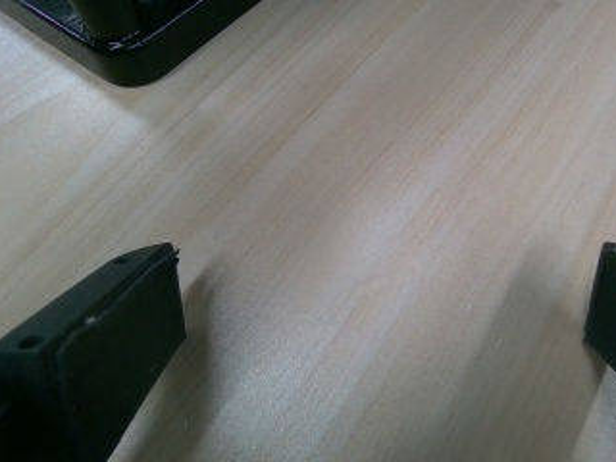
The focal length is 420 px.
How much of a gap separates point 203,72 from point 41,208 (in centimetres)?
6.2

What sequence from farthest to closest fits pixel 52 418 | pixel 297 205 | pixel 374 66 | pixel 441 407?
pixel 374 66 > pixel 297 205 > pixel 441 407 > pixel 52 418

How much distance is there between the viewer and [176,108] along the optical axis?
0.130m

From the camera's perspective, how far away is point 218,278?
0.105 metres

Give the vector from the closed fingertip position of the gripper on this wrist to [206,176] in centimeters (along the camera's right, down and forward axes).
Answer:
(-4.7, -2.3, 0.6)

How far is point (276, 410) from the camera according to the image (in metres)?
0.090

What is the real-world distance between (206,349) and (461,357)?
58 mm

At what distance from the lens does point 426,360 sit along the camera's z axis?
0.093 metres

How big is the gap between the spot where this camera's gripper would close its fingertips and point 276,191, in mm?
33

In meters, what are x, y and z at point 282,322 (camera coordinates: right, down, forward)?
(-0.006, 0.021, 0.099)

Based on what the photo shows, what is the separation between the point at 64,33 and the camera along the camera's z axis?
130 mm

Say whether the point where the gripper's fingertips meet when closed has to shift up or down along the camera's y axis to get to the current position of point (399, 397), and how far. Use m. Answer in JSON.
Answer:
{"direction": "down", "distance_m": 0.029}

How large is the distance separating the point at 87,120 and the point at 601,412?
0.507 ft

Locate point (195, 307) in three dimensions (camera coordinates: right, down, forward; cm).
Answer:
(-2.7, 1.8, 10.2)

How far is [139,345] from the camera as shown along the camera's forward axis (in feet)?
0.240

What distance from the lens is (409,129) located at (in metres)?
0.122

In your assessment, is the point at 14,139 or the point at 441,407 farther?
the point at 14,139

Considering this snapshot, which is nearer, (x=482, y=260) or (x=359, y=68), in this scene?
(x=482, y=260)

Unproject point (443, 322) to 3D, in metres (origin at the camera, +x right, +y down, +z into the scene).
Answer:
(0.032, 0.022, 0.096)

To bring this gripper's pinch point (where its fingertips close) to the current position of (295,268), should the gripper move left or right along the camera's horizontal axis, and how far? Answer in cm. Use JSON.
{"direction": "left", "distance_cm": 2.2}

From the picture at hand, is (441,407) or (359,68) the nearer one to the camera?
(441,407)

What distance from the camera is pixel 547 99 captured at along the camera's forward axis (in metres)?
0.124

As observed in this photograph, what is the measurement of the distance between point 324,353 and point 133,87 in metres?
0.101

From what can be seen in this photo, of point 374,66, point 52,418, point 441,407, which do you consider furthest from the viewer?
point 374,66

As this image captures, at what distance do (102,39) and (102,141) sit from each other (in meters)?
0.029

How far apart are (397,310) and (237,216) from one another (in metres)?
0.048

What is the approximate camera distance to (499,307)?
97 mm
